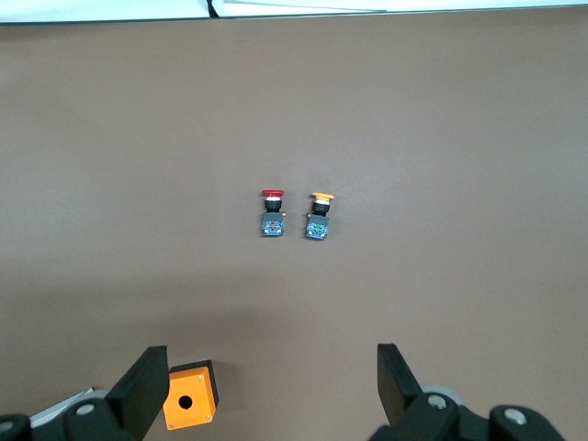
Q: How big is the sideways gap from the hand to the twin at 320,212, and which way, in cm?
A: Close to 5.6 centimeters to the right.
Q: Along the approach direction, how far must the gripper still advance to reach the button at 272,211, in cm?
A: The button at 272,211 is 44.7 centimeters ahead.
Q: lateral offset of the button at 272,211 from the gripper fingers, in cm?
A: Probably 2.5 centimeters to the left.
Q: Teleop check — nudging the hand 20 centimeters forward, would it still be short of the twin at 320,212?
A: Yes.
